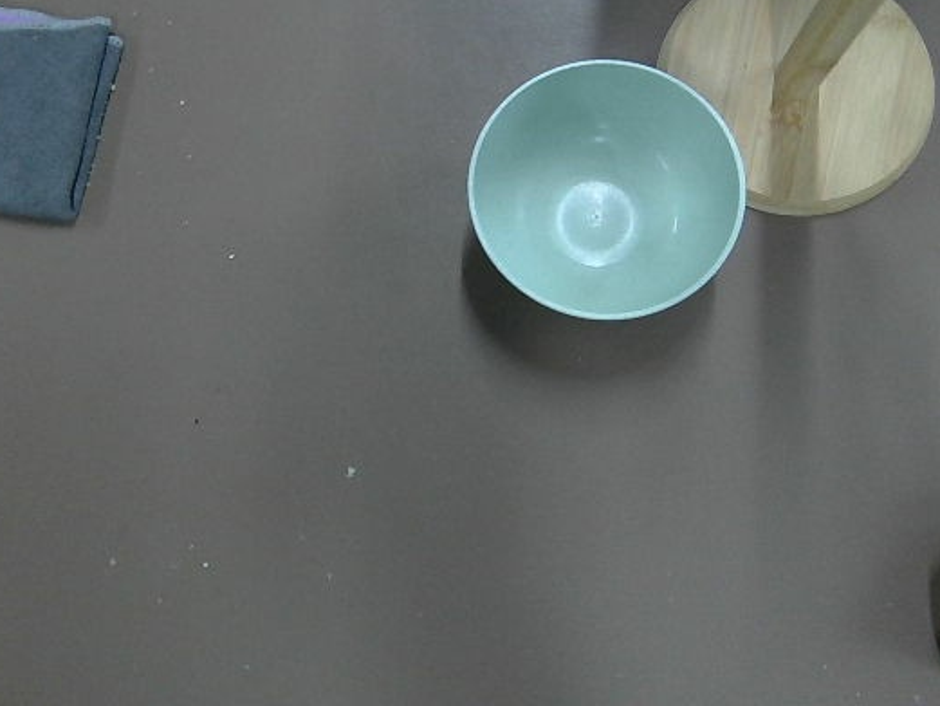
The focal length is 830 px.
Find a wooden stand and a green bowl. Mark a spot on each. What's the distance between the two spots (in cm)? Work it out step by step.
Wooden stand: at (803, 55), depth ≈ 41.9 cm
Green bowl: at (607, 177), depth ≈ 45.7 cm
Difference across the image ≈ 10.9 cm
Depth difference = 45.7 - 41.9 = 3.8 cm
Total distance = √(difference across the image² + depth difference²) = √(10.9² + 3.8²) = 11.5 cm
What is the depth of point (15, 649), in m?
0.433
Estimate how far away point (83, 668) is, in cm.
42.8
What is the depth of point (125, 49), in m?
0.512
